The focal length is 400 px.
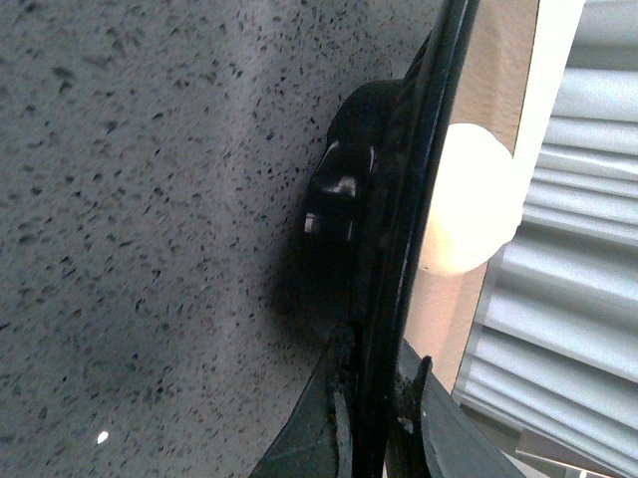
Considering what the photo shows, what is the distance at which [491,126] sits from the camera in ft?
0.729

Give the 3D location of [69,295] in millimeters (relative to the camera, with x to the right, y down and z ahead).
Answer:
(-56, 12, 88)

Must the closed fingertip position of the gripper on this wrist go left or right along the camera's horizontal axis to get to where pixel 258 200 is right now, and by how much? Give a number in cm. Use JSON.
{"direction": "left", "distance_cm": 2.8}

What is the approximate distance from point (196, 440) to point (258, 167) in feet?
0.314

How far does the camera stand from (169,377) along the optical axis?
11.9 cm

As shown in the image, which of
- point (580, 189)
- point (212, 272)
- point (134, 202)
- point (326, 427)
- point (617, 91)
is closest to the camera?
point (326, 427)

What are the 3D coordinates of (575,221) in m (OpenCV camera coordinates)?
(0.359, -0.031, 0.551)

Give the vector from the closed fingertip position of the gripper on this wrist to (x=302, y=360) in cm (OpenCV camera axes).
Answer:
(-1.5, 3.1, 7.9)

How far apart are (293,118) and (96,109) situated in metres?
0.064

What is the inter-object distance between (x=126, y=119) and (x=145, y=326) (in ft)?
0.176

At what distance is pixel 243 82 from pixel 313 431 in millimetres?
92

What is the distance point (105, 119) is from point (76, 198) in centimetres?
1.8

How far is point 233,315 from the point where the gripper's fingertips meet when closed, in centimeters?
5.0

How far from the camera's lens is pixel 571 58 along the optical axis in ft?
1.786

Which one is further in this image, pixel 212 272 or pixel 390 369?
pixel 212 272

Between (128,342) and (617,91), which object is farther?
(617,91)

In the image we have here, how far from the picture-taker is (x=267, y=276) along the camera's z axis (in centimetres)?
14.4

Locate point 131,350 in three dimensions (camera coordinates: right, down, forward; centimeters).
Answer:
(-5.0, 2.8, 10.5)

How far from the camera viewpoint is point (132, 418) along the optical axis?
4.39 inches

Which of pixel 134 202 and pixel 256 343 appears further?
pixel 256 343

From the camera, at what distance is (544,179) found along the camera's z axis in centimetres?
56.4

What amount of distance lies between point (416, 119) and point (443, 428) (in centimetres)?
5.1

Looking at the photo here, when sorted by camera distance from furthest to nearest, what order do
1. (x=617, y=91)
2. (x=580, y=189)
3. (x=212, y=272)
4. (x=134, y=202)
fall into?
(x=580, y=189)
(x=617, y=91)
(x=212, y=272)
(x=134, y=202)

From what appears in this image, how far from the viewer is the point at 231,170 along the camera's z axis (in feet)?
0.382

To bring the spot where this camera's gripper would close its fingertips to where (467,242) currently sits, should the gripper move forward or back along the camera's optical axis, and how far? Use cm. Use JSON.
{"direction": "forward", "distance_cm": 3.3}

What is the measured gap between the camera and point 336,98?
14.7 cm

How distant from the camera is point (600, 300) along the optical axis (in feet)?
1.848
